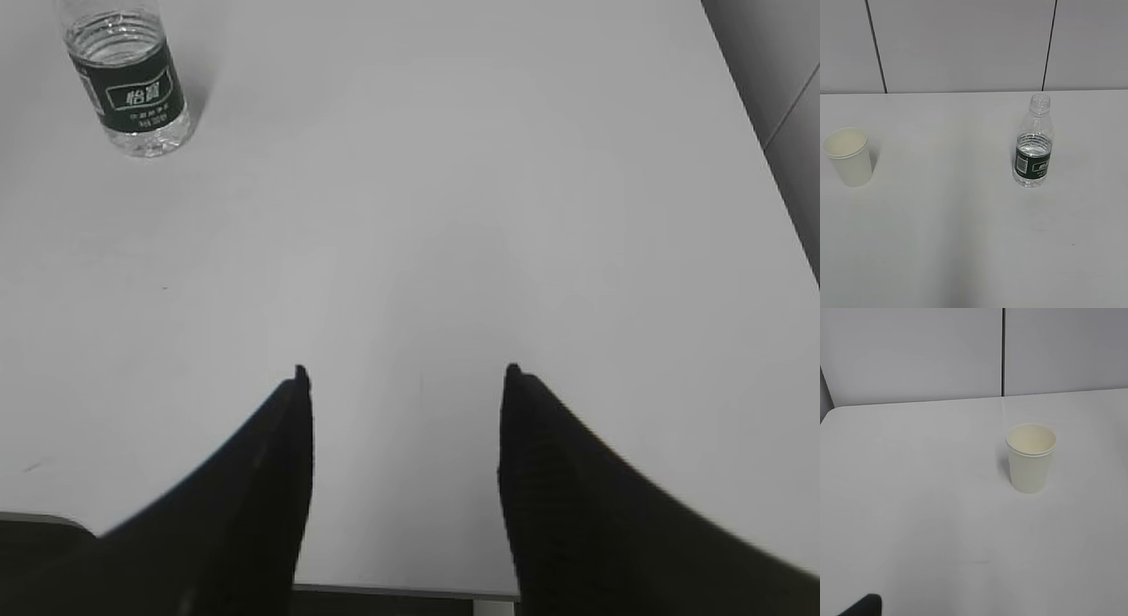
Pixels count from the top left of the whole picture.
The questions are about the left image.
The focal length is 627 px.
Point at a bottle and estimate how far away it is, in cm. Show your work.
Location: (127, 82)
Endpoints: (83, 86), (171, 58)
Span in pixels = √((171 − 83)² + (86 − 58)²) = 92 px
True span ≈ 5.6 cm
Distance from the camera = focal length × true span / span in pixels = 627 × 5.6 / 92 = 38.2 cm
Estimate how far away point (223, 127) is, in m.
0.477
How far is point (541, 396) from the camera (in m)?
0.107
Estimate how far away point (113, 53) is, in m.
0.384
